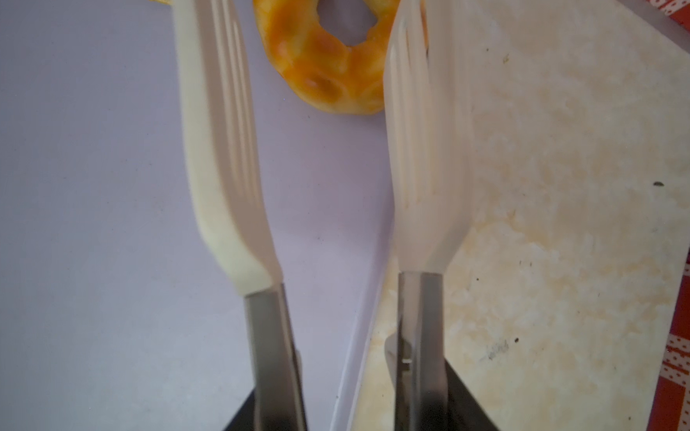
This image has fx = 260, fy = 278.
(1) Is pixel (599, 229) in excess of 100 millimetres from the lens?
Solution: Yes
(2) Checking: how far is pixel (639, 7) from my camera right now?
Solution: Roughly 242 millimetres
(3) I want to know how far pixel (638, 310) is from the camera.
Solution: Roughly 239 millimetres
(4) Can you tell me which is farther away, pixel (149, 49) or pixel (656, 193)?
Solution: Pixel (656, 193)
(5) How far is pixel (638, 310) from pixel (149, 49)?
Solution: Roughly 431 millimetres
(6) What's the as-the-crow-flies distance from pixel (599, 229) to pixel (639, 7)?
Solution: Roughly 213 millimetres
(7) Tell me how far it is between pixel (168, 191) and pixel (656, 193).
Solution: Roughly 407 millimetres
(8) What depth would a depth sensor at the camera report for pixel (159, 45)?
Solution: Roughly 146 millimetres
